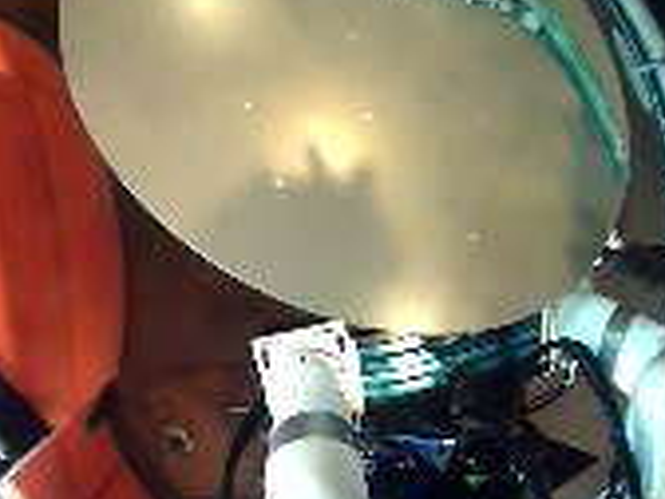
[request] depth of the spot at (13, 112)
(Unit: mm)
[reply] roughly 406 mm
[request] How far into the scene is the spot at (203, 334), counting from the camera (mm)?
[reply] roughly 993 mm
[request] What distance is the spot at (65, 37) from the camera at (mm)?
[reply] roughly 231 mm
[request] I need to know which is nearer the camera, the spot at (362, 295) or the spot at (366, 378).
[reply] the spot at (362, 295)
